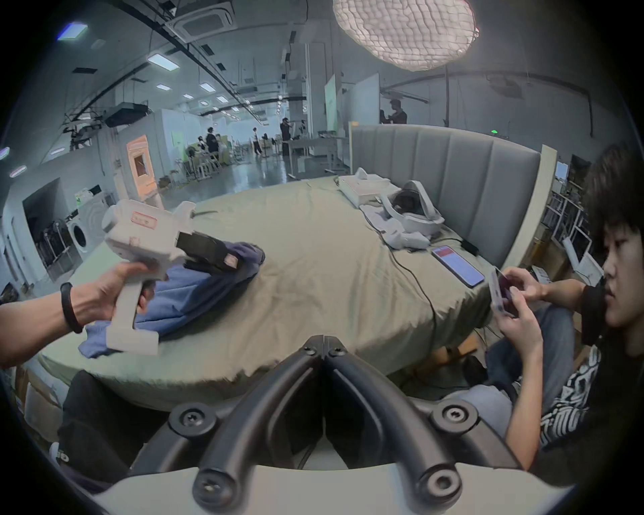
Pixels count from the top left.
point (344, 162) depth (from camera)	4.208 m
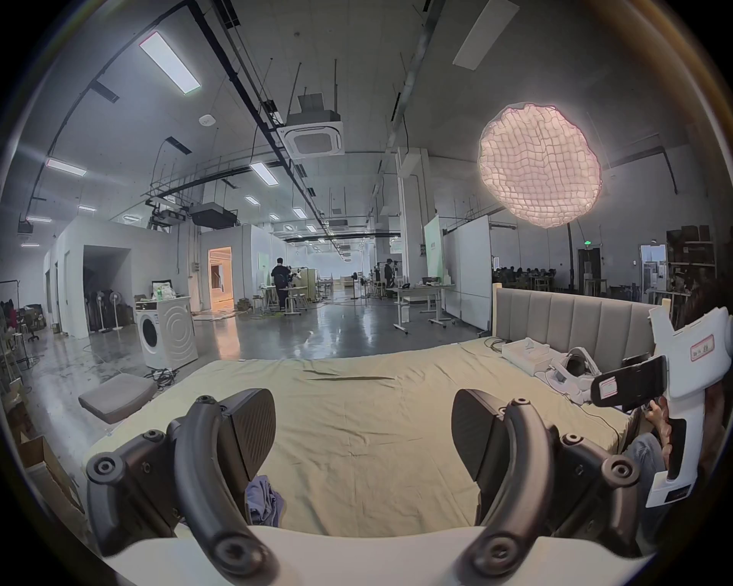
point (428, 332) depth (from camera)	3.405 m
